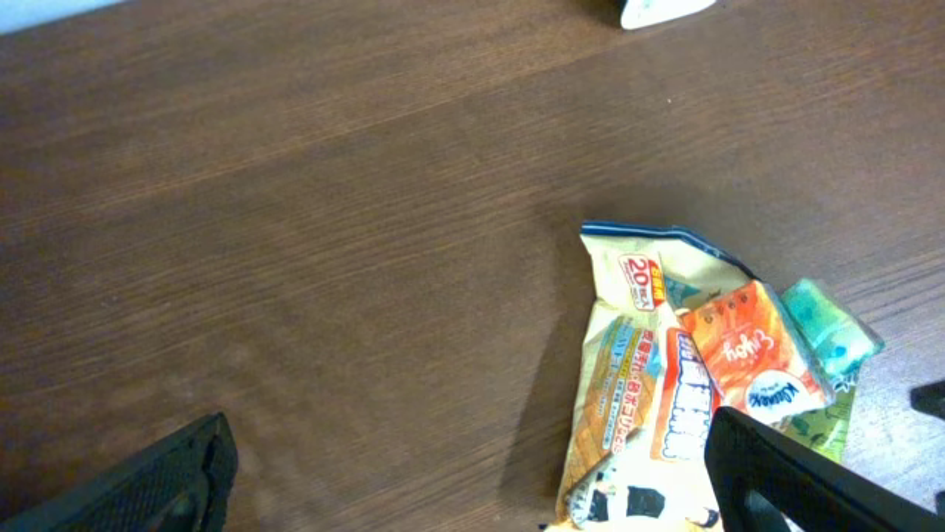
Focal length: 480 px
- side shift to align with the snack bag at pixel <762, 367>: right: 171mm
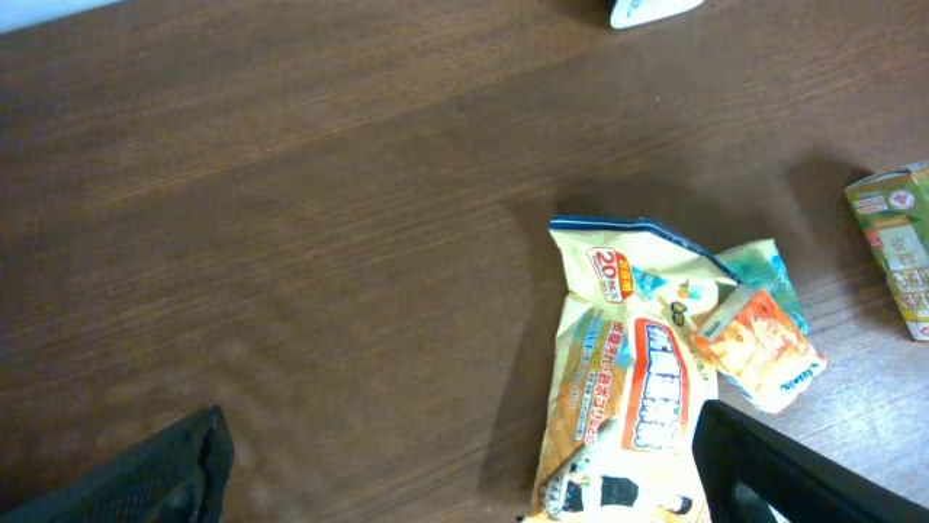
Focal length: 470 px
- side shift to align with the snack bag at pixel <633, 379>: right: 104mm
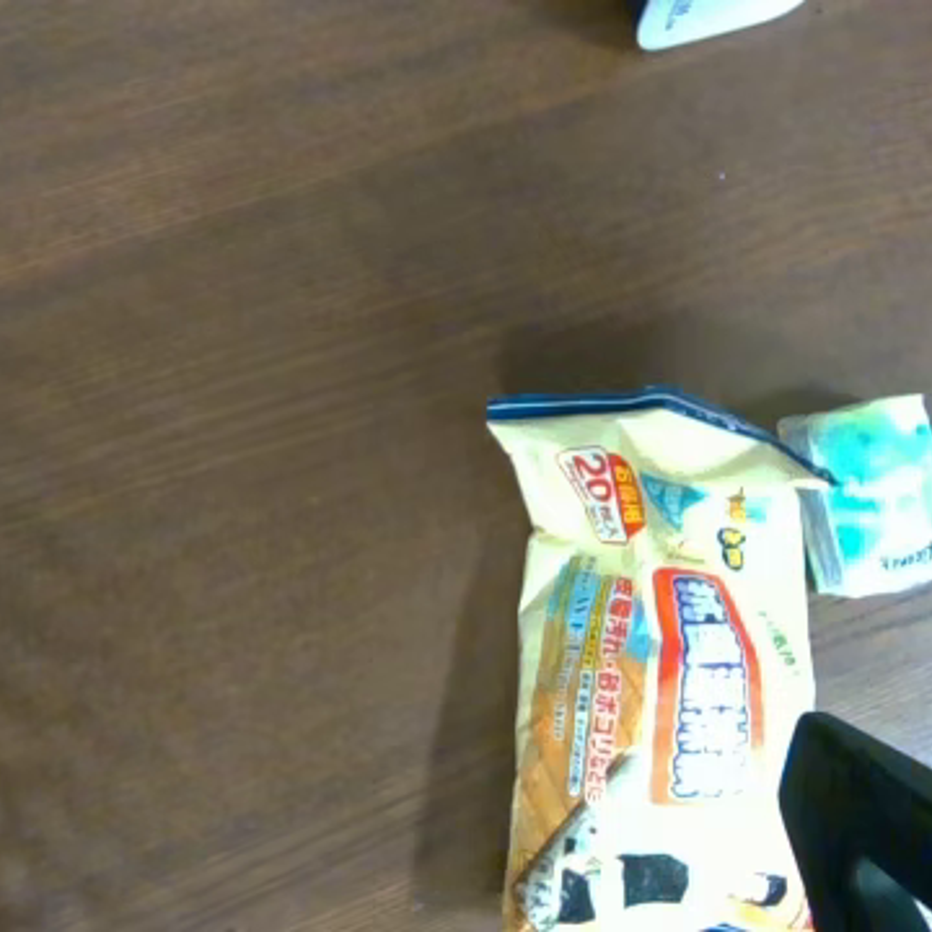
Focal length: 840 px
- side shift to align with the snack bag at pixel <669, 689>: right: 103mm
